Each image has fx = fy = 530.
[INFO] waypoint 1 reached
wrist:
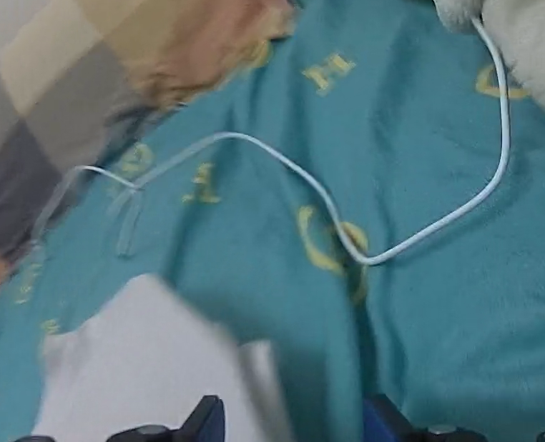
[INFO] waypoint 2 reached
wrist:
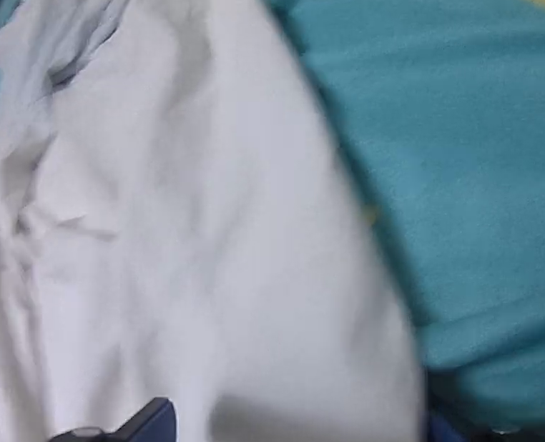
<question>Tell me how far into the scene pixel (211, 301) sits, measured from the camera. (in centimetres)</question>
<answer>20.3 cm</answer>
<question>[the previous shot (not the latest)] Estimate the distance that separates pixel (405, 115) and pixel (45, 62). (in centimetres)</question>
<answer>64.7 cm</answer>
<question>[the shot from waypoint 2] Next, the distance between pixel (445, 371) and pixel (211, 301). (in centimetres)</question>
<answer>9.3 cm</answer>
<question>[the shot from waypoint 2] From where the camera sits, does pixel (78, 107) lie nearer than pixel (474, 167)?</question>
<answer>No</answer>
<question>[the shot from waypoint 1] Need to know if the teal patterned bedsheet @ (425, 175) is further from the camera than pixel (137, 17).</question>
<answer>No</answer>
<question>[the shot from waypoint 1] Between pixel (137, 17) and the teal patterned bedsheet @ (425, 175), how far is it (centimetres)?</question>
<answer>59.5 cm</answer>
